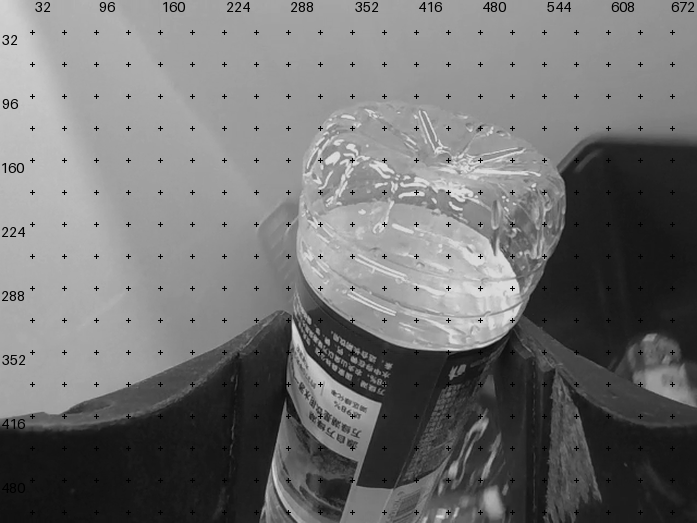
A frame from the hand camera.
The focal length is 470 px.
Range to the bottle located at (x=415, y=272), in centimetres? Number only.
10.7
